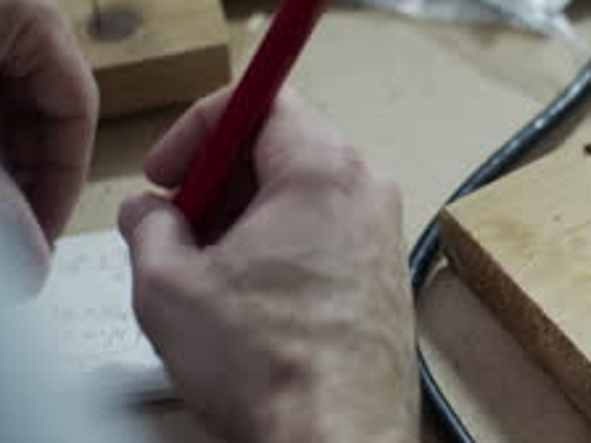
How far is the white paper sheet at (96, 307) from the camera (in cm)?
68.8
